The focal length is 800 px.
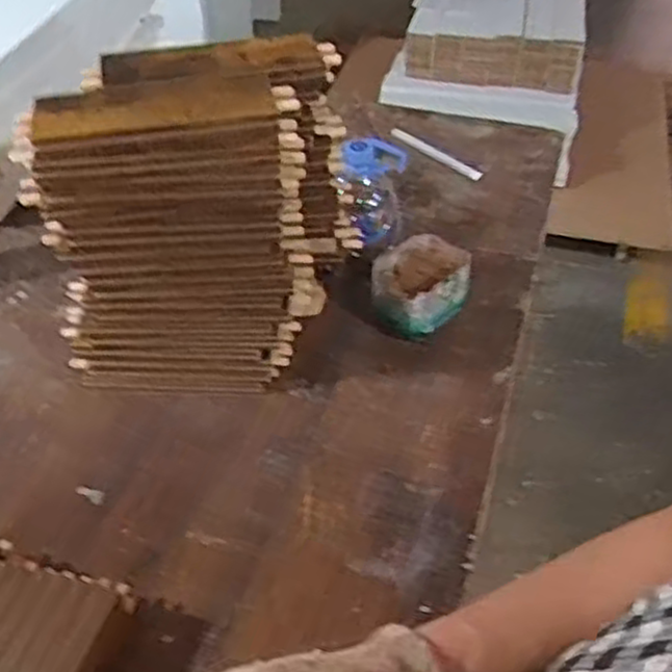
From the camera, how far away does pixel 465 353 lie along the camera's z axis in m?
0.808

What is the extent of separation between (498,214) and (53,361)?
1.763 feet

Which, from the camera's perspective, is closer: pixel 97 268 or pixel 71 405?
pixel 97 268

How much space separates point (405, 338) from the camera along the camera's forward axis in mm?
827

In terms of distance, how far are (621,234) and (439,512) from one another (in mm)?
1668

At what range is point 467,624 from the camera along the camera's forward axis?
1.219ft

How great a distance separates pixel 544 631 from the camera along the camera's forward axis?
371 mm

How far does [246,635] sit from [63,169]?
366mm

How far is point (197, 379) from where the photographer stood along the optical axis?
2.532 feet

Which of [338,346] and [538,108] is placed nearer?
[338,346]

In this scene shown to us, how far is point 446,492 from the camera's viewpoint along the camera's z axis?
0.690m

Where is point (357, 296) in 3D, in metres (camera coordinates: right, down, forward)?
(0.024, -0.043, 0.884)

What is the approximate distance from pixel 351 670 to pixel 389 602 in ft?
0.983

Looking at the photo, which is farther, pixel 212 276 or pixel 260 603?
pixel 212 276

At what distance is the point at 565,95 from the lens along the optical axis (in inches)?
81.93

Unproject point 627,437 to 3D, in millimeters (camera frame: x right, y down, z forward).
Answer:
(613, 213, 1672)

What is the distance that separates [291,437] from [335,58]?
1.101ft

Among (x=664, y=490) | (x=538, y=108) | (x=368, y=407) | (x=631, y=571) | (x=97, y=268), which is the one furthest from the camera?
(x=538, y=108)

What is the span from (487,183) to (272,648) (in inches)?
25.92

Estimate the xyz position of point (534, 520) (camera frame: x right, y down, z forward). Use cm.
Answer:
(39.7, 37.0, 159.2)

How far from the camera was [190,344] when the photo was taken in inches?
29.34

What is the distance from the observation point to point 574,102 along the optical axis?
2.110 metres

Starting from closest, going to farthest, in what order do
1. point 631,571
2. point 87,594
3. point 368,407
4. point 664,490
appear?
point 631,571
point 87,594
point 368,407
point 664,490
